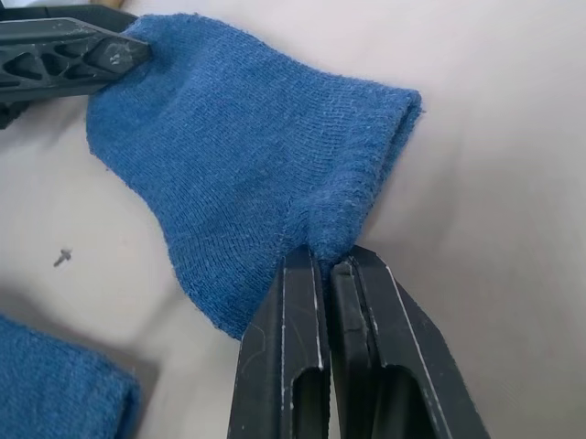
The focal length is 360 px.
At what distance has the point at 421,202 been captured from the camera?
0.324 feet

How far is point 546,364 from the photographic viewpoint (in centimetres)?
7.7

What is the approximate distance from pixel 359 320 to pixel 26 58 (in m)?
0.165

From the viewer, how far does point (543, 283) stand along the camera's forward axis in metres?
0.083

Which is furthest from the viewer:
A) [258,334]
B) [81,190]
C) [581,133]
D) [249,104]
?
[81,190]

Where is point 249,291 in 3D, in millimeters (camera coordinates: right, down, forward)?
(-10, 19, 95)

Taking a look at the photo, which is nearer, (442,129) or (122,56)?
(442,129)

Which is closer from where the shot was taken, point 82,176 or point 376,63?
point 376,63

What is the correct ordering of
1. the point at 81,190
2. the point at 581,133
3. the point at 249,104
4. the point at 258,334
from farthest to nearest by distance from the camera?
the point at 81,190
the point at 249,104
the point at 581,133
the point at 258,334

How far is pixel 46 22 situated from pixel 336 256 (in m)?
0.152

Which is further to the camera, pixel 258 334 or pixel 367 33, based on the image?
pixel 367 33

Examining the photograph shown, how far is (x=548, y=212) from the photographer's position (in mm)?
89

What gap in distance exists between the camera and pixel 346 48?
0.134 m

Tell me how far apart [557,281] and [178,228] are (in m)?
0.101

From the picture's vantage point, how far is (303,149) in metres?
0.109

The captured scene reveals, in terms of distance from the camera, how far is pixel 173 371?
0.344 ft

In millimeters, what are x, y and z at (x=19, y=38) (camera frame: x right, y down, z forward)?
(-104, -70, 137)

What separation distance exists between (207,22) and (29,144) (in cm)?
11.9

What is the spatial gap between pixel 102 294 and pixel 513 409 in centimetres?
12.6

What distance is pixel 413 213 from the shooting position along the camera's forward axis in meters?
0.098

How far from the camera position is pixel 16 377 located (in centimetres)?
11.3

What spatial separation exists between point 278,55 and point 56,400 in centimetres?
13.3

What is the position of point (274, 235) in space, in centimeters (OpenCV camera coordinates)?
(-0.4, 0.4, 9.9)
